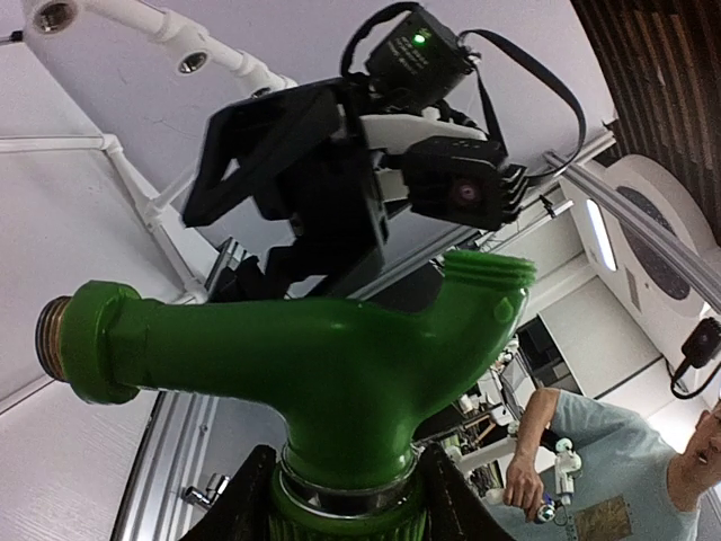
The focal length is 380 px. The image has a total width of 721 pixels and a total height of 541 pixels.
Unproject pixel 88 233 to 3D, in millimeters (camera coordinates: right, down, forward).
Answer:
(-436, -50, 537)

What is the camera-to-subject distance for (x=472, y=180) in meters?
0.155

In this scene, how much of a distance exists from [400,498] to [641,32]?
2.571 m

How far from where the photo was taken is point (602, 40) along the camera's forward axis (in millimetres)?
1885

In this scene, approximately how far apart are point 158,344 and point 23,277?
51.9 cm

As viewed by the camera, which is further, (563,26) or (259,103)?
(563,26)

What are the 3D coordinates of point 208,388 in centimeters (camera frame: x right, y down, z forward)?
(-3.0, 2.6, 7.4)

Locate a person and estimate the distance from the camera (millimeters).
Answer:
[631,451], 663 millimeters

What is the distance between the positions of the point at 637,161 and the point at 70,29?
323.7 centimetres

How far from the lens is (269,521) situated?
0.253ft

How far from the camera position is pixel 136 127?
0.710 metres

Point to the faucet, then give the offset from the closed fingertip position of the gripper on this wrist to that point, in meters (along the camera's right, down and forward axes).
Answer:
(304, 366), offset (-0.009, -0.033, -0.024)

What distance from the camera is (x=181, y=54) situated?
0.945 feet

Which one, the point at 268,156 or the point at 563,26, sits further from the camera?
the point at 563,26

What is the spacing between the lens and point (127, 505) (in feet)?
1.161

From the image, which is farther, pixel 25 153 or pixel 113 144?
pixel 113 144

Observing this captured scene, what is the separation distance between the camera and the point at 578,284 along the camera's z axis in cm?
455.0

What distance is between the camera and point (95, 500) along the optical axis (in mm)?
326

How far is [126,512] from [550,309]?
5280mm
